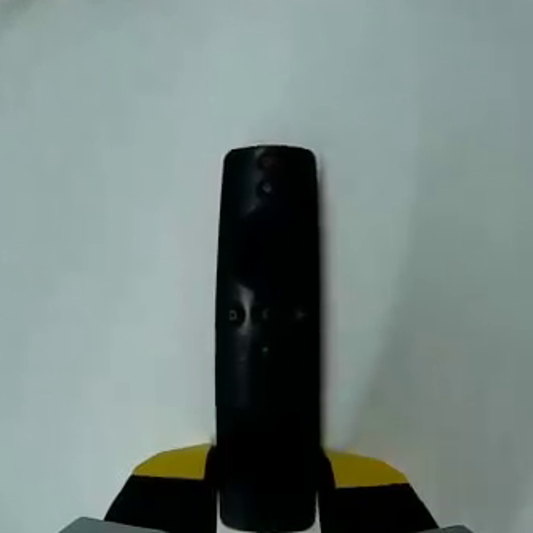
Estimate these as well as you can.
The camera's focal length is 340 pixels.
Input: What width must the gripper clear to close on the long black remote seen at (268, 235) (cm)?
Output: Approximately 3.4 centimeters
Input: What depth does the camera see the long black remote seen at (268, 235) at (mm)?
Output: Approximately 112 millimeters
